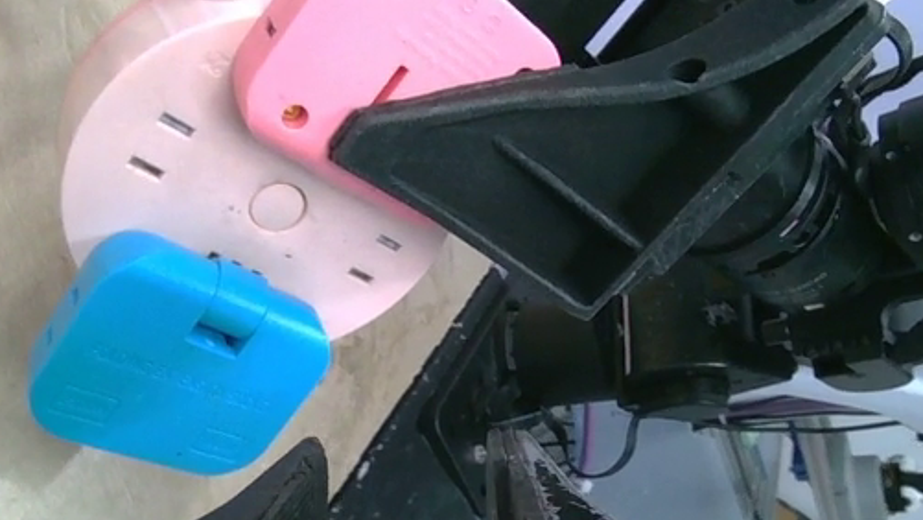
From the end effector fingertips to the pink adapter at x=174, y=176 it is 8.6 centimetres.
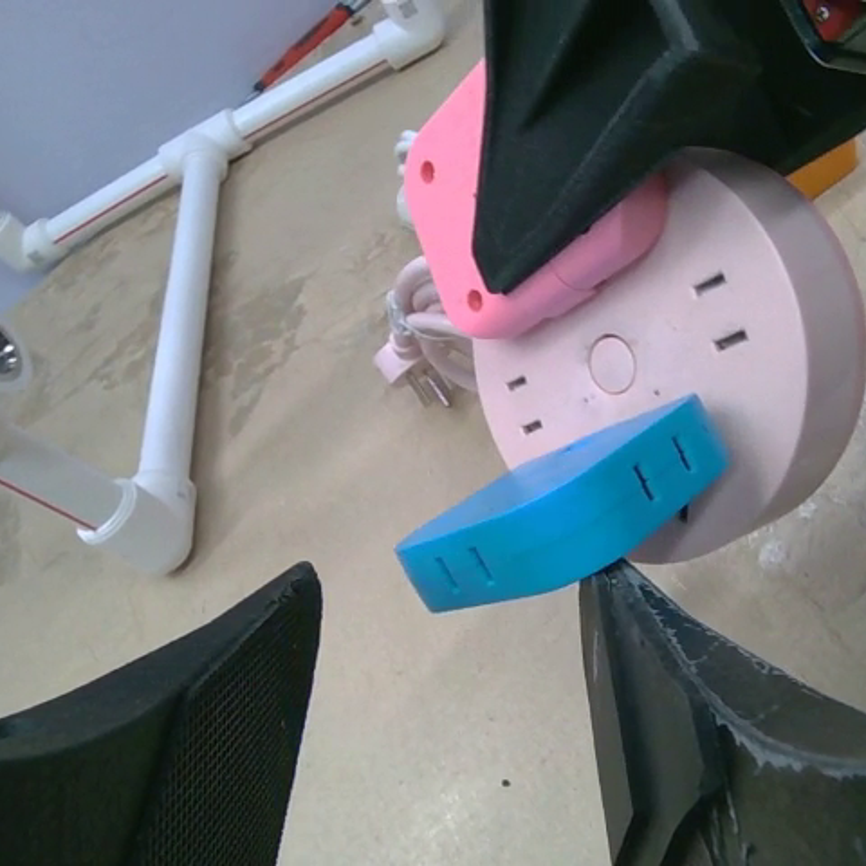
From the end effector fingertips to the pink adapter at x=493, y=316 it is 6.7 centimetres.
